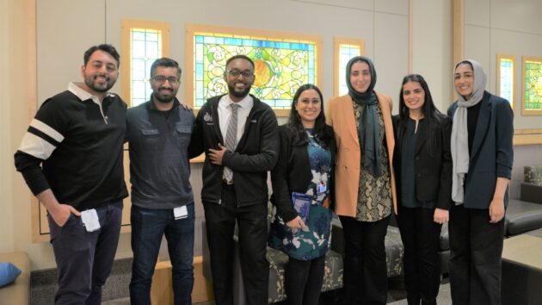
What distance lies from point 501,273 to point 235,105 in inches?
77.8

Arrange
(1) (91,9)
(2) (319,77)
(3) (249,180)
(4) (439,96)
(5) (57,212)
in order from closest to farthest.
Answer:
(5) (57,212) → (3) (249,180) → (1) (91,9) → (2) (319,77) → (4) (439,96)

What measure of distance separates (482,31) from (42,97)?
14.8 feet

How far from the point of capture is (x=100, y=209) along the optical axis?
1968 mm

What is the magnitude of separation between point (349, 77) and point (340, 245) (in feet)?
3.92

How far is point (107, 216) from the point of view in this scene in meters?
2.02

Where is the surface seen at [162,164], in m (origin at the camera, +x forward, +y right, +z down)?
(2.19, -0.58, 0.07)

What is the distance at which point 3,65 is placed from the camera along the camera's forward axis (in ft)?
8.97

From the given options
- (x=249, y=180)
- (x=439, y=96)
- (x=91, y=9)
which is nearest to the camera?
(x=249, y=180)

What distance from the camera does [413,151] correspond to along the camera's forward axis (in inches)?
94.0

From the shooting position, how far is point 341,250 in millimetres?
2883

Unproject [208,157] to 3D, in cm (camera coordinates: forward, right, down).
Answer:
(225, -34, 3)

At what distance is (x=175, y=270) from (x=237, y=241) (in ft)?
1.26

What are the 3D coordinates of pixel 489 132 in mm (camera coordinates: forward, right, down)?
(2223, 1174, -109)

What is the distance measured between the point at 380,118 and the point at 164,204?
1341 millimetres

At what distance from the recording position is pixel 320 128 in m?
2.37

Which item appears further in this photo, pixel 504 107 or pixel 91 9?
pixel 91 9

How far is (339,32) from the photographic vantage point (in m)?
3.81

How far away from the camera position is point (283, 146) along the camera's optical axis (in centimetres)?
230

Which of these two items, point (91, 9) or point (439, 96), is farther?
point (439, 96)

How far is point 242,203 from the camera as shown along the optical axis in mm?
2188

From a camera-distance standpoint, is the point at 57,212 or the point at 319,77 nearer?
the point at 57,212

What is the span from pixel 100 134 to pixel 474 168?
1.94 m
